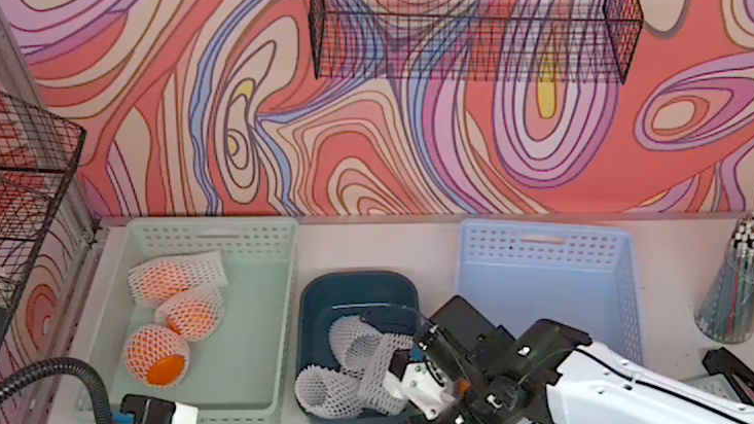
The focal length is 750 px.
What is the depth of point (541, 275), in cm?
114.3
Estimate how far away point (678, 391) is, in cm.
55.1
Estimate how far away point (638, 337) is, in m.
0.97
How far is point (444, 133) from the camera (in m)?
1.15
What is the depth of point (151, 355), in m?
0.97
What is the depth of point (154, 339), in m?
0.98
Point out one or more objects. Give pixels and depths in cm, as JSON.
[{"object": "cup of pencils", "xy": [729, 310], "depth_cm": 102.2}, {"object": "dark teal plastic tub", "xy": [386, 298], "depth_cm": 107.5}, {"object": "netted orange left middle", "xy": [158, 358], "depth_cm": 97.5}, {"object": "netted orange back left", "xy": [153, 280], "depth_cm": 106.6}]
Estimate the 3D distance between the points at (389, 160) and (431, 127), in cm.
9.0
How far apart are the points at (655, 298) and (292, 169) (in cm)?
59.7
